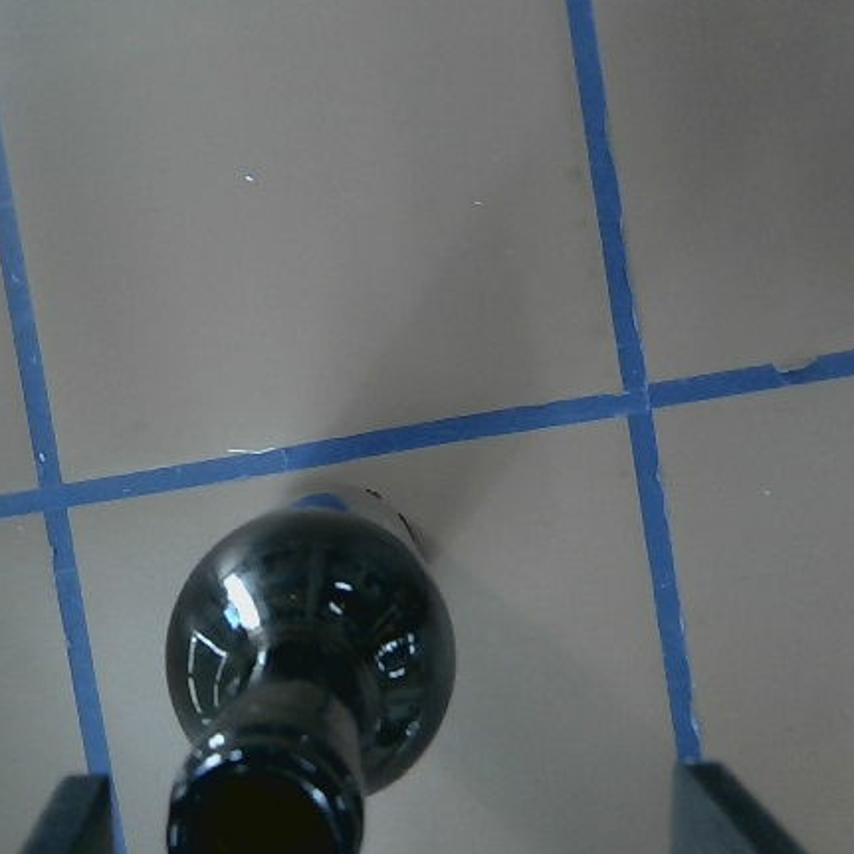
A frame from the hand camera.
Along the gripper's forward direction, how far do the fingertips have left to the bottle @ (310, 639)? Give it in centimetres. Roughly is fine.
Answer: 4cm
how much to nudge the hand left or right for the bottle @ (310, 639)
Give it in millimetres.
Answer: left: 14mm
